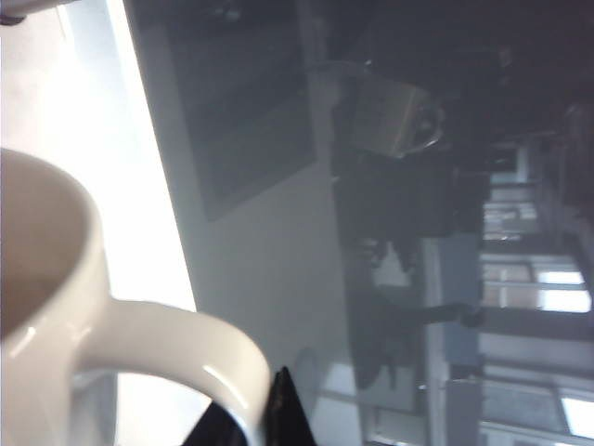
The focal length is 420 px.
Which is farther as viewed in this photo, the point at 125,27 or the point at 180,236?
the point at 180,236

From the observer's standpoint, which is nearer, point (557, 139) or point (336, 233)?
point (557, 139)

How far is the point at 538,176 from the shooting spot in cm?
28.9

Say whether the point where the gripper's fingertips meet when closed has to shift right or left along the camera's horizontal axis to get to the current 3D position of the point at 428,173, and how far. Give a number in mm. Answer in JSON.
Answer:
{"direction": "right", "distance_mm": 103}

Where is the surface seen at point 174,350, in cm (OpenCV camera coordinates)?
(-2.3, 2.3, 7.5)

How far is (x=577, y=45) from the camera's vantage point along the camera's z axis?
255mm

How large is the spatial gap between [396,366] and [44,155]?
0.355 m

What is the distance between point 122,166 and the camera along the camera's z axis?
389 mm

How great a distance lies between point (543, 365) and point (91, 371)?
1.186 ft

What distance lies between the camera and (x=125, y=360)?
7.3 centimetres

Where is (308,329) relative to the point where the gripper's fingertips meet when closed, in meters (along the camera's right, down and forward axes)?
(0.015, 0.067, 0.314)

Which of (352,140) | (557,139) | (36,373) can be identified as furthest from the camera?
(352,140)

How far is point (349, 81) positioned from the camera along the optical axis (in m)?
0.311

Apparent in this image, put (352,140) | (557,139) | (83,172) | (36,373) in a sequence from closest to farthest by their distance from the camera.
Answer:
(36,373)
(557,139)
(352,140)
(83,172)

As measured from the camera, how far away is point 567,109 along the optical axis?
10.60 inches

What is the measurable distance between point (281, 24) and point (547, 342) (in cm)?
31.7

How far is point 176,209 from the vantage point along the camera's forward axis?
0.411 metres

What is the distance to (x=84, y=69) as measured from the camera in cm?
37.8

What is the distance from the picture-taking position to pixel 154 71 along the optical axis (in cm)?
36.5

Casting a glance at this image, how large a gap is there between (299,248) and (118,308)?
0.303 metres

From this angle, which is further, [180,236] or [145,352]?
[180,236]

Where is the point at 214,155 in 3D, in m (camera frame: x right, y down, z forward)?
(-0.078, -0.059, 0.375)

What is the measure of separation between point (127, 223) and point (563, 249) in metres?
0.373

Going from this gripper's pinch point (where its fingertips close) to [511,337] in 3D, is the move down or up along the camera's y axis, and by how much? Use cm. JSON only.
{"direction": "down", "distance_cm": 5.6}

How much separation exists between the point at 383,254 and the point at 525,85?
15.9 centimetres

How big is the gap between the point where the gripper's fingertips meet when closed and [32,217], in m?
0.065

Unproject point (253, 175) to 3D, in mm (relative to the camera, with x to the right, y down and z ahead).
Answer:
(-42, -41, 369)
